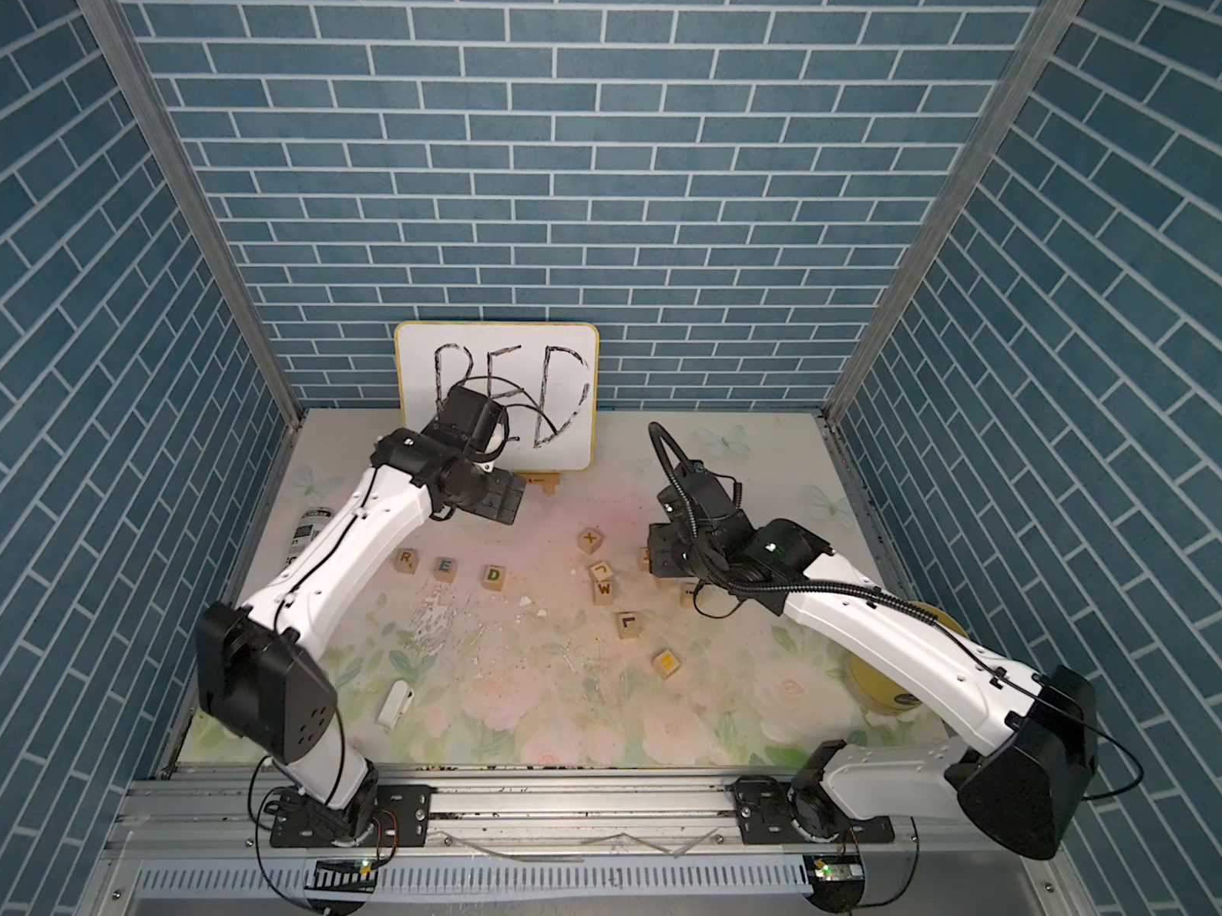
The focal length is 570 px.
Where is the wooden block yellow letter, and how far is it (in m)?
(666, 662), 0.859 m
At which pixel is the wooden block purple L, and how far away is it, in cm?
(629, 624), 90.3 cm
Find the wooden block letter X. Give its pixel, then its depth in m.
(589, 540), 0.999 m
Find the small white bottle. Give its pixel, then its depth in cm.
(401, 694), 82.0 cm
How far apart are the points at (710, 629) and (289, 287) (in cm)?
95.0
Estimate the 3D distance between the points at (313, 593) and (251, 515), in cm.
76.1
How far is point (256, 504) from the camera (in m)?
1.133
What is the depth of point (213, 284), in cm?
98.5
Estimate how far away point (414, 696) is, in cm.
84.8
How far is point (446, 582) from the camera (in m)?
0.975
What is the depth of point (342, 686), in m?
0.867
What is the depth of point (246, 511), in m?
1.094
